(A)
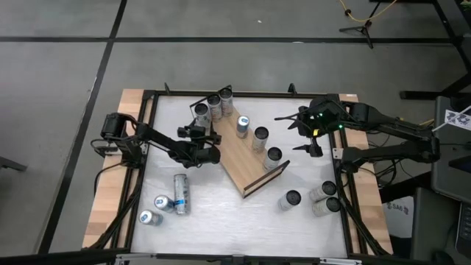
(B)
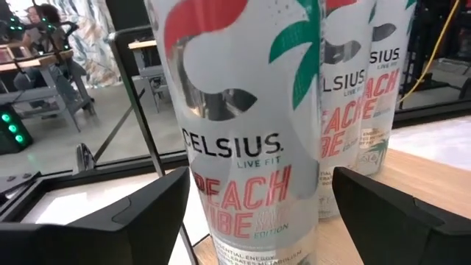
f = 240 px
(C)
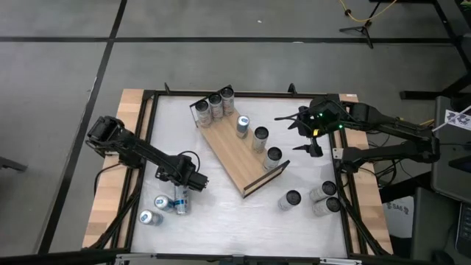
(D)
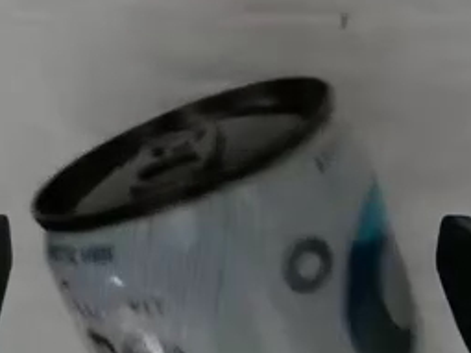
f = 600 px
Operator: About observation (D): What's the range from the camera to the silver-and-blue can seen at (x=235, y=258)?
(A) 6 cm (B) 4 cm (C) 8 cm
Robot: (C)
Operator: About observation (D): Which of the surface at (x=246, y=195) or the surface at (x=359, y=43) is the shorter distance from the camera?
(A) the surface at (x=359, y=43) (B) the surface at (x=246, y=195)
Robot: (B)
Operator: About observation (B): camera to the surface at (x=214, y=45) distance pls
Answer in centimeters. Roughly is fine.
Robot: 6 cm
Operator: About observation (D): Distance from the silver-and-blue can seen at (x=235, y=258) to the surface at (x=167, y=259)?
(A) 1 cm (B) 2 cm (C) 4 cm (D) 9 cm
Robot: (A)
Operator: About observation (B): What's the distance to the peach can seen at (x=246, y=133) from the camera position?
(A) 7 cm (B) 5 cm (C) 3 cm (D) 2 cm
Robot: (A)
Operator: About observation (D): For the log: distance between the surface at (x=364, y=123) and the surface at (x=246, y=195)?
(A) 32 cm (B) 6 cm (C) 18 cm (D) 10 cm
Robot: (B)
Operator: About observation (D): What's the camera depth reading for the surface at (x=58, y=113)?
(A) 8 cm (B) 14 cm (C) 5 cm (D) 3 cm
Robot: (B)
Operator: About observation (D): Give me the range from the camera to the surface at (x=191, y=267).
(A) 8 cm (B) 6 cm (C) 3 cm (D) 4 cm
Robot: (A)
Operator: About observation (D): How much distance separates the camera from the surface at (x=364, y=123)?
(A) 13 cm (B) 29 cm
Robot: (A)
